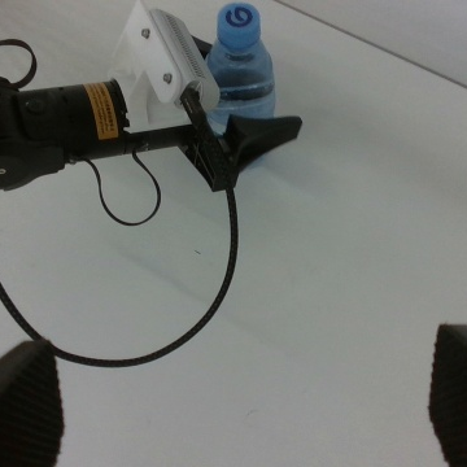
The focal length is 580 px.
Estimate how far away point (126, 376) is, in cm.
48.0
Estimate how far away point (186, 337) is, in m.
0.49
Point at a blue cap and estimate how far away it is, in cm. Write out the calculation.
Pixel: (241, 38)
Endpoints: (218, 25), (260, 25)
Size in pixels = 260 - 218 = 42 px
Actual size ~ 3.2 cm
Distance = focal length * actual size / size in pixels = 580 * 3.2 / 42 = 44.2 cm
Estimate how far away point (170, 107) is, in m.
0.44
